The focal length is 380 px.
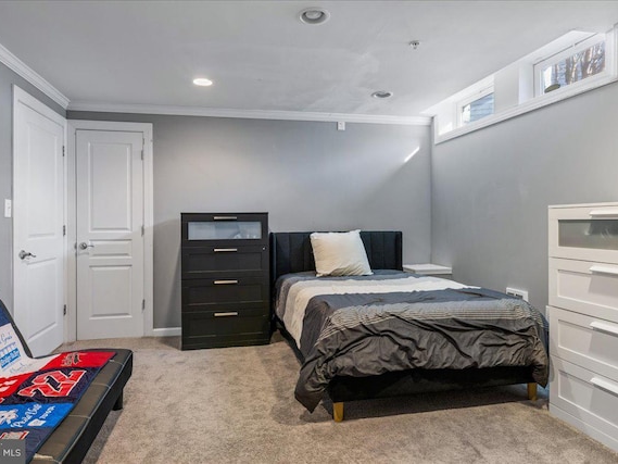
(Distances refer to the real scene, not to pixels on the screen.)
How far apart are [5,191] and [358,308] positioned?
2554 mm

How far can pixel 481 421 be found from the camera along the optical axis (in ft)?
7.37

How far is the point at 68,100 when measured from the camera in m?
3.60

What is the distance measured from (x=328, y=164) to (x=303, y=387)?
2.76 meters

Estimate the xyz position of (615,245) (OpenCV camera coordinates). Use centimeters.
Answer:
(156, 7, 200)

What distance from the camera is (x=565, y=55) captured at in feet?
9.44

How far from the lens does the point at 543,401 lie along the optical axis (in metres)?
2.48

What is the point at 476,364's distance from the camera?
223cm

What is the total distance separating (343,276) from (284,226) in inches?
38.0

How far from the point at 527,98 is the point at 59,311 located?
4.52m

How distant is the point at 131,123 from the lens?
150 inches

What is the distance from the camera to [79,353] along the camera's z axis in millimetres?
2248

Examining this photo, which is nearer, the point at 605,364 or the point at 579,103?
the point at 605,364

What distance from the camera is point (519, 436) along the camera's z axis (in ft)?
6.84

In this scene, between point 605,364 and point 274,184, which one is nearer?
point 605,364

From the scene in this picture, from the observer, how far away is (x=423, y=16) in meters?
2.26

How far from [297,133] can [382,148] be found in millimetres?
1022

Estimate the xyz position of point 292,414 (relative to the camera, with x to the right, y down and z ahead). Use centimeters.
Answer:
(-10, 110, 230)

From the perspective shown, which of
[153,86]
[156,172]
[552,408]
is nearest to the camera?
[552,408]

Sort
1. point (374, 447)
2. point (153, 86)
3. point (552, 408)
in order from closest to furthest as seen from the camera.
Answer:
point (374, 447) → point (552, 408) → point (153, 86)

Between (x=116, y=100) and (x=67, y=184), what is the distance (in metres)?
0.94

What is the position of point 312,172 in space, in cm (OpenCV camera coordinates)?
(3, -67, 428)

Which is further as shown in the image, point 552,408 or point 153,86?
point 153,86
